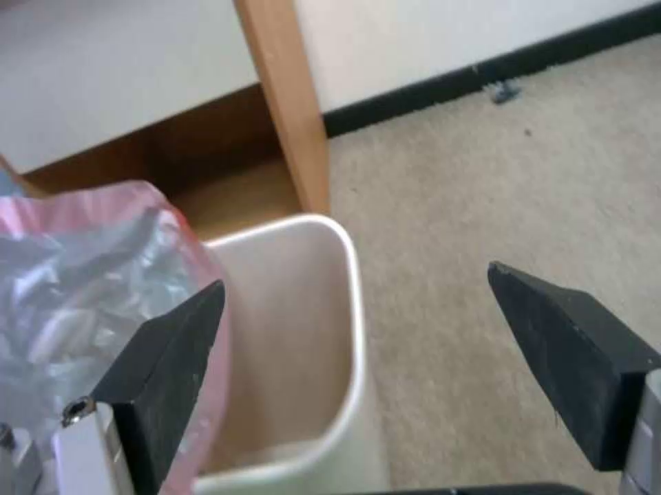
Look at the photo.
What distance is there between the surface at (567,166) and the surface at (182,189) in centimeters? It comes to 78.3 cm.
If you measured straight from the can at (303,303) to the surface at (551,251) with a ruler, what would you get in centimeters? Approximately 43.6 cm.
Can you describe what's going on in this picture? A gripper with two dark fingers is held over a cream bin on a carpeted floor. A crinkled, translucent bag with pinkish edges is at the left, by the bin. Behind them are a piece of wooden furniture and a pale wall with a dark baseboard.
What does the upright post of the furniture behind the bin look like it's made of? Wood
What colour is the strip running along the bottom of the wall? Black
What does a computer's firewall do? It filters network traffic to block unwanted connections.
